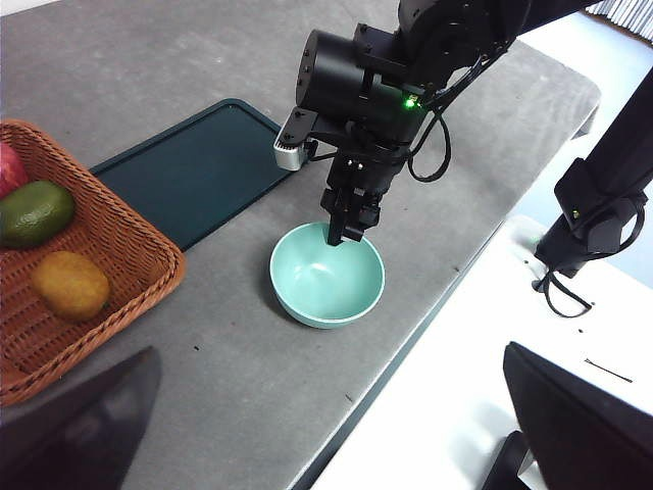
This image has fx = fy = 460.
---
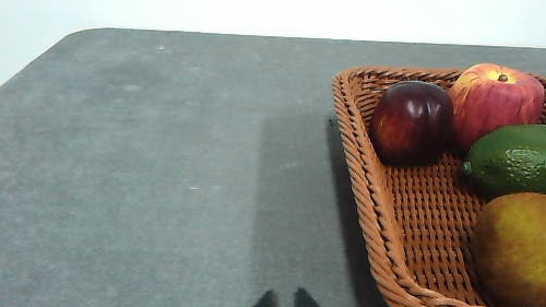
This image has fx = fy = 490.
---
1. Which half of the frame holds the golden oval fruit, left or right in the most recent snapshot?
Right
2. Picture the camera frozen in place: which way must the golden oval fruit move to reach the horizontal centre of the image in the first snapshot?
Right
